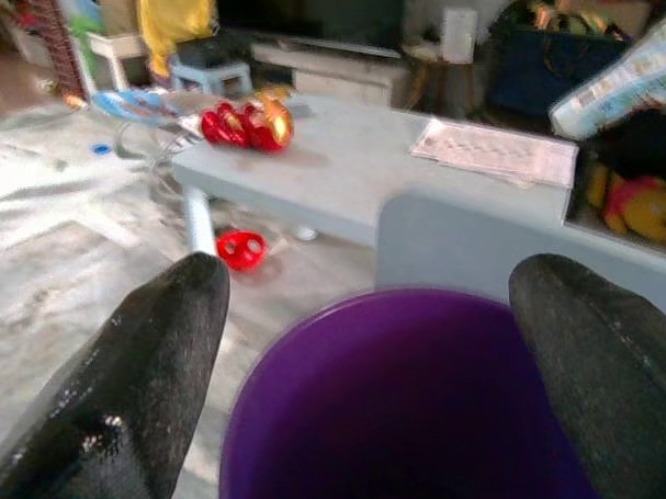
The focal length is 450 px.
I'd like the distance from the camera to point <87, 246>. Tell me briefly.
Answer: The depth is 1377 mm.
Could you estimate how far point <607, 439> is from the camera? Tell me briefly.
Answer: 71 mm or so.
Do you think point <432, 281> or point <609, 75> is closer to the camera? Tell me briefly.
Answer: It's point <432, 281>.
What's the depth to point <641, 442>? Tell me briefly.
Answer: Close to 64 mm.
